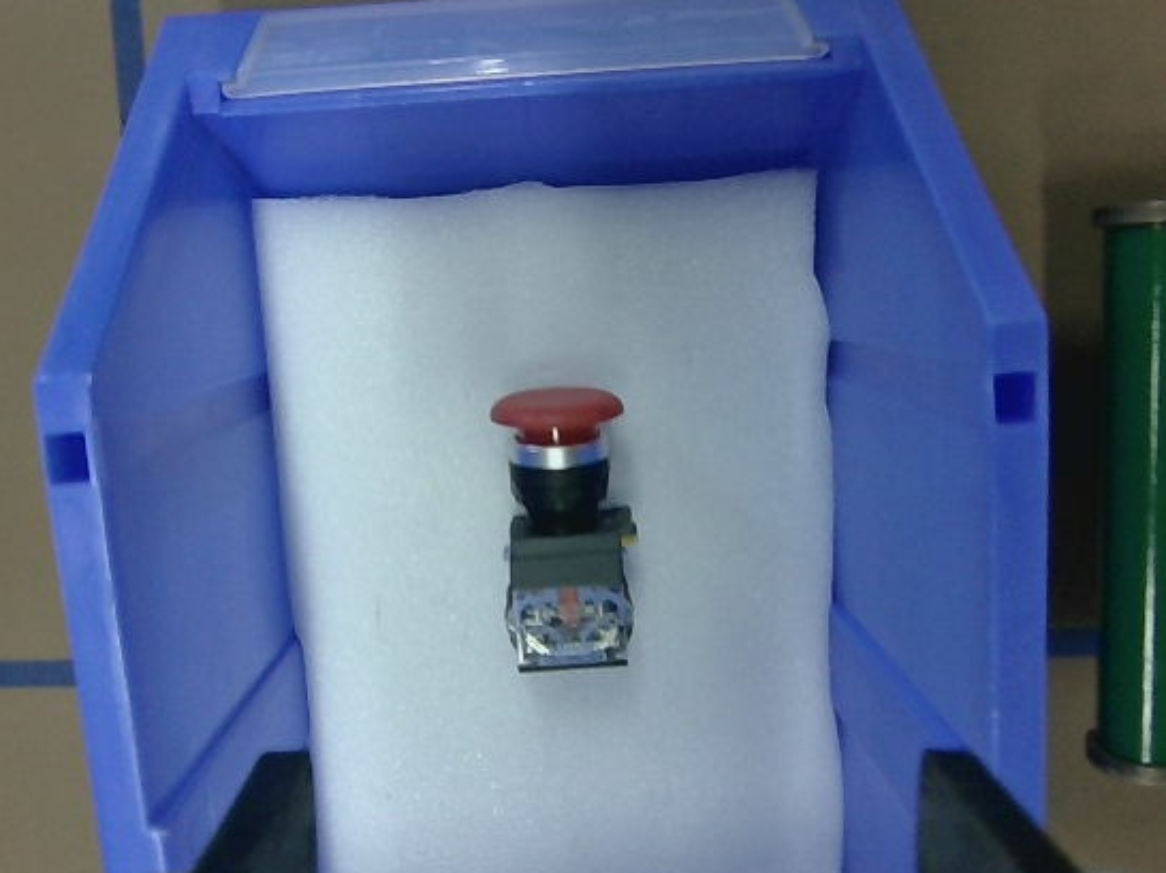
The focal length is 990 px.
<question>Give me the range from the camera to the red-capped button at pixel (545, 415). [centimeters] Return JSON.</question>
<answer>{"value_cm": 27.3}</answer>
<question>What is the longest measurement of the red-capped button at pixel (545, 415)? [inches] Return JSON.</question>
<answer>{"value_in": 1.4}</answer>
